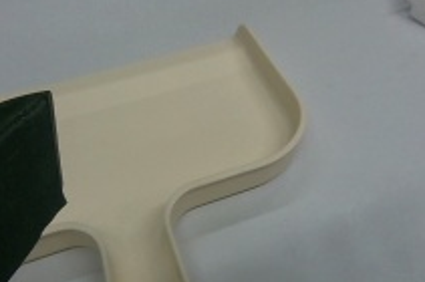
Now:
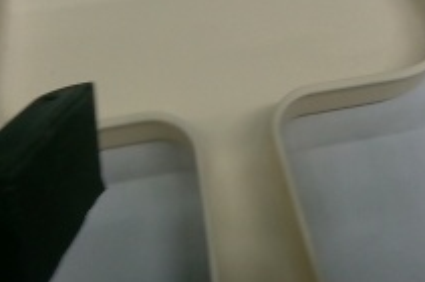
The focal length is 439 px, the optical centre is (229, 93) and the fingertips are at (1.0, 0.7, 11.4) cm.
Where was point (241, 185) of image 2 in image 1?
[141, 277]
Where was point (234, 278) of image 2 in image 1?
out of view
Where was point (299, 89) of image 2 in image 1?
[186, 185]
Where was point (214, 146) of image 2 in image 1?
[117, 244]
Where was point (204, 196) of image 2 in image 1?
out of view
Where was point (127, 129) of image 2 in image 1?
[45, 241]
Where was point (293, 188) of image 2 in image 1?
[185, 274]
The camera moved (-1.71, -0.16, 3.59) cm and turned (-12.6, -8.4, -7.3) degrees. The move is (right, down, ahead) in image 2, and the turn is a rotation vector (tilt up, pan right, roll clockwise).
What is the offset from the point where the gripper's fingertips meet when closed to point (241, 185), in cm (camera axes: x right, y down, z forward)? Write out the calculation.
In image 1: (141, 277)
Lens distortion: small
Corrected for the turn = (141, 277) rotated by (12.6, 8.4, 7.3) degrees = (195, 162)
Parallax in x = 195 − 241 = -46 px
Pixels from centre = 195 − 229 = -34 px
Depth = (focal length × move right − pixels from centre × move ahead) ÷ parallax = (439 × (-1.71) − (-34) × 3.59) ÷ (-46) = (-750.69 − (-122.06)) ÷ (-46) = -628.63 ÷ (-46) = 13.7 cm
Right of the camera = (x − centre x) × depth ÷ focal length = (241 − 229) × 13.7 ÷ 439 = 0.4 cm
Down from the camera = (y − centre y) × depth ÷ focal length = (185 − 93) × 13.7 ÷ 439 = 2.9 cm
Offset = (right, down, depth) − fingertips = (0.4, 2.9, 13.7) − (1.0, 0.7, 11.4) = (-0.6, 2.2, 2.3) cm
Between the fingers? no
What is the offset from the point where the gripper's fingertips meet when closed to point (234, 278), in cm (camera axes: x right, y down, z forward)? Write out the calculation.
In image 1: out of view, so can't triangulate
Depth ≈ 12.7 cm
Right of the camera = (x − centre x) × depth ÷ focal length = (234 − 229) × 12.7 ÷ 439 = 0.1 cm
Down from the camera = (y − centre y) × depth ÷ focal length = (278 − 93) × 12.7 ÷ 439 = 5.4 cm
Offset = (right, down, depth) − fingertips = (0.1, 5.4, 12.7) − (1.0, 0.7, 11.4) = (-0.9, 4.7, 1.3) cm
Between the fingers? no
